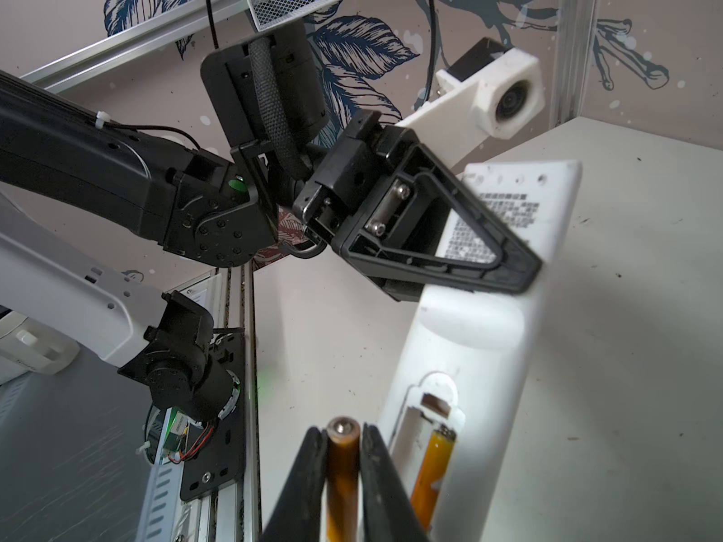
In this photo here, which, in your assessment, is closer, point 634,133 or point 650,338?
point 650,338

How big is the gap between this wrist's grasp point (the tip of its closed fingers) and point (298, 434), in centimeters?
27.7

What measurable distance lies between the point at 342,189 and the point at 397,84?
1.641ft

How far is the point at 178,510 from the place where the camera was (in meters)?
0.311

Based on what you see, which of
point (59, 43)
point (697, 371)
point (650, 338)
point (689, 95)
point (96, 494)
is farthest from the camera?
point (689, 95)

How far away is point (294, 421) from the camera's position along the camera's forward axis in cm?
34.7

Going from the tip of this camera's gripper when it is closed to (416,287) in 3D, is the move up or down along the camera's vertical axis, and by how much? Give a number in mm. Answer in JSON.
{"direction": "up", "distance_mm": 41}

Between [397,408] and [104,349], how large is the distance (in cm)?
28.0

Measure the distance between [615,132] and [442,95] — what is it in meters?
0.541

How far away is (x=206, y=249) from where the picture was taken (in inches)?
8.94

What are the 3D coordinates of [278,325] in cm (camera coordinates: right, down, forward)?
(-13.0, 7.9, 46.3)

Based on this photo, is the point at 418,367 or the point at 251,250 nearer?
the point at 418,367

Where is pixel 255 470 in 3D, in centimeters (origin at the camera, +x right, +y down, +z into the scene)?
(-11.6, 20.2, 32.5)

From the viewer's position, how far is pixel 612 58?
1.840 feet

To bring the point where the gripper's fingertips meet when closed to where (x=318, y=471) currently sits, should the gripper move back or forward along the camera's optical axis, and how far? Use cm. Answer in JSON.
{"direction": "back", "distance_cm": 2.1}

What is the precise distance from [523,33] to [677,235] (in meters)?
0.424

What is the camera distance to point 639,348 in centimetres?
30.4

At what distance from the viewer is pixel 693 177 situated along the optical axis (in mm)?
429

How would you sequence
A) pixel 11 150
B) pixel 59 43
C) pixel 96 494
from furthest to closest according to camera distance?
1. pixel 59 43
2. pixel 96 494
3. pixel 11 150

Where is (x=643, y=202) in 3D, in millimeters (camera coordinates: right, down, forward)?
(370, -85, 425)

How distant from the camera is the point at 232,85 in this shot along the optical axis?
0.555 feet

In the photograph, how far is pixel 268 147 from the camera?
0.613 ft

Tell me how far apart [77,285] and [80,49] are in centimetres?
37.7

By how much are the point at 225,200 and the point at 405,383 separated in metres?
0.166

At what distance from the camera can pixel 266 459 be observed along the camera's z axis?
1.071 ft

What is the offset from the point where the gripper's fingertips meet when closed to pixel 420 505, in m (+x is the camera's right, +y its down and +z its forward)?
(0.028, 0.031, 0.018)
